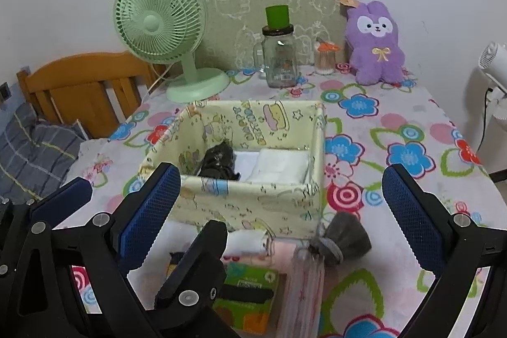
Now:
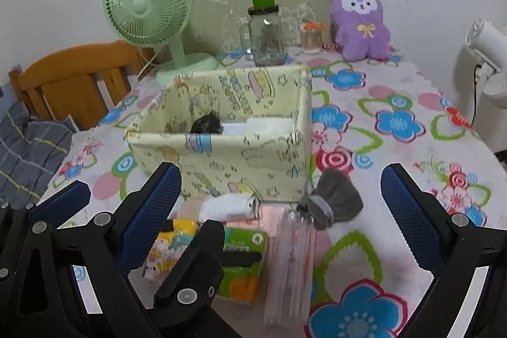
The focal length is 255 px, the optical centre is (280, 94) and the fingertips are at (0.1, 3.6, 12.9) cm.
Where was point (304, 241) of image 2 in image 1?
[314, 280]
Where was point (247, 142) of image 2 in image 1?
[264, 191]
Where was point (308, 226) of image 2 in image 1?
[318, 266]
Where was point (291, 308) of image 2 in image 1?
out of view
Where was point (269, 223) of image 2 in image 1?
[281, 260]
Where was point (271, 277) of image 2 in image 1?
[282, 312]
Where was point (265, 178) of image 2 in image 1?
[279, 220]
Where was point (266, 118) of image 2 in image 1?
[280, 151]
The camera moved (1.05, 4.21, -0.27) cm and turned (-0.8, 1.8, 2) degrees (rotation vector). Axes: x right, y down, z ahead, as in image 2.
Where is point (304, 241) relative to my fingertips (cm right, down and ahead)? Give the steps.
Match in image 1: (314, 280)
Lens distortion: too large to triangulate
Estimated depth ~ 19.1 cm
Right of the camera ~ 2.0 cm
Down from the camera ~ 12.5 cm
From the fingertips = (right, down, depth) - fingertips = (2.0, 12.5, 19.1) - (0.1, 3.6, 12.9) = (1.9, 8.9, 6.2) cm
Between the fingers? no
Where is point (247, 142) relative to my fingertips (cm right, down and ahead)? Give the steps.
Match in image 1: (264, 191)
Lens distortion: too large to triangulate
Estimated depth ~ 22.0 cm
Right of the camera ~ -2.9 cm
Down from the camera ~ 4.3 cm
From the fingertips = (right, down, depth) - fingertips = (-2.9, 4.3, 22.0) - (0.1, 3.6, 12.9) = (-3.0, 0.7, 9.1) cm
Between the fingers? no
